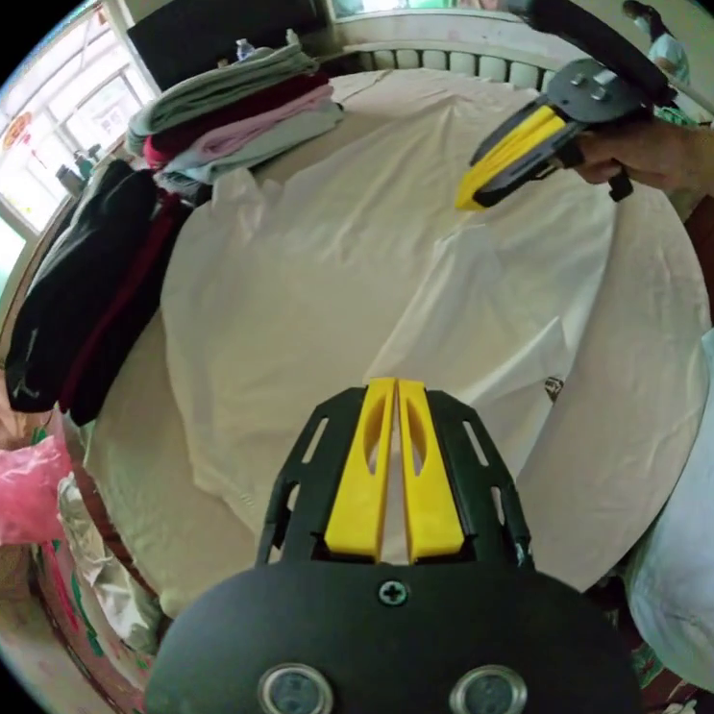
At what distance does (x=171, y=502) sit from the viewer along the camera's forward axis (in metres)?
0.26

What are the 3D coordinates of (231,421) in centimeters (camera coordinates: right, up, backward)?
(-13.8, -6.6, -27.4)

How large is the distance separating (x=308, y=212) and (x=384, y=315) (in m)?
0.21

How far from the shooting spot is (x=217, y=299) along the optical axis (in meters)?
0.34

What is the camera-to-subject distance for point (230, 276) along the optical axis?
0.35m

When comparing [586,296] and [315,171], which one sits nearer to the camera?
[586,296]

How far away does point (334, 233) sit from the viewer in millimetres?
340

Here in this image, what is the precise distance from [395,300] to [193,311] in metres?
0.26

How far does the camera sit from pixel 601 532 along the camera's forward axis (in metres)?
0.15

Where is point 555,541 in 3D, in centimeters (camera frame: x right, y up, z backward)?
(17.7, -16.6, -16.3)

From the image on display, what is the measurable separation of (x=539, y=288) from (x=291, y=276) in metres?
0.29

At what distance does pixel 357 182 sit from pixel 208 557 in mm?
537

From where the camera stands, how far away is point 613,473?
167 mm

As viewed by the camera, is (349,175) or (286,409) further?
(349,175)

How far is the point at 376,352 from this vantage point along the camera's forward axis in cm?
26.5

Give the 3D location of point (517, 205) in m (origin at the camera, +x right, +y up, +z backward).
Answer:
(0.206, 0.212, -0.293)

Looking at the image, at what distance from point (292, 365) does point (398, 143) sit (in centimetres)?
43.6

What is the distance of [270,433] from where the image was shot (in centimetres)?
25.9

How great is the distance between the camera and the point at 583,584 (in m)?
0.14

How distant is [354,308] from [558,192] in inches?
14.09
